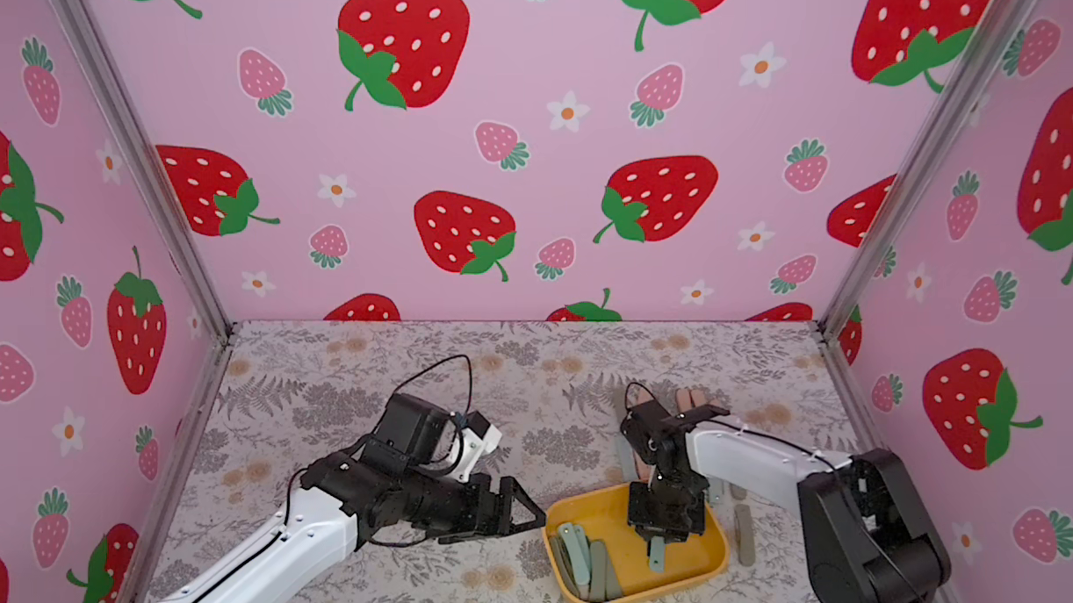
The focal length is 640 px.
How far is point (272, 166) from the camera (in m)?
1.018
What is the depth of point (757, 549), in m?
0.944
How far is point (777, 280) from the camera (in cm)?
120.4
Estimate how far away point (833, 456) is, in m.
0.574
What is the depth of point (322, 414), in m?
1.101
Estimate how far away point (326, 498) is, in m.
0.559
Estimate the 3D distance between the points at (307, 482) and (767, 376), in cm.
89.3
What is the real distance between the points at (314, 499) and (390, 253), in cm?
68.5
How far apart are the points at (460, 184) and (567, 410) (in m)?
0.419
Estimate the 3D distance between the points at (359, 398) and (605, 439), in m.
0.431
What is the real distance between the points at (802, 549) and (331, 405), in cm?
79.5
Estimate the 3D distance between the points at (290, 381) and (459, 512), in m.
0.587
